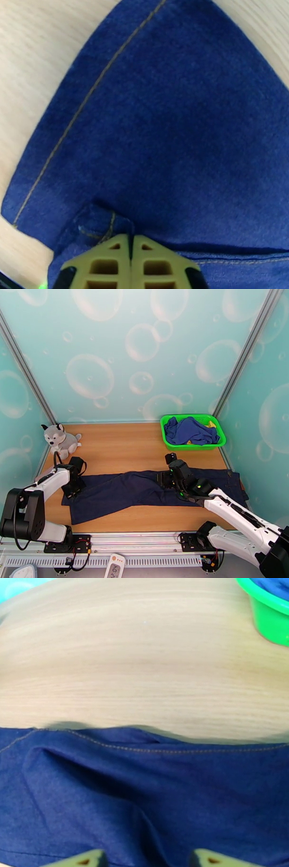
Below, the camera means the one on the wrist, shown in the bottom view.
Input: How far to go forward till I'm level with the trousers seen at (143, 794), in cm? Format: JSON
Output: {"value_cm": 11.3}
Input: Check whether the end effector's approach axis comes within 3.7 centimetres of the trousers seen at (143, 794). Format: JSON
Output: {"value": false}
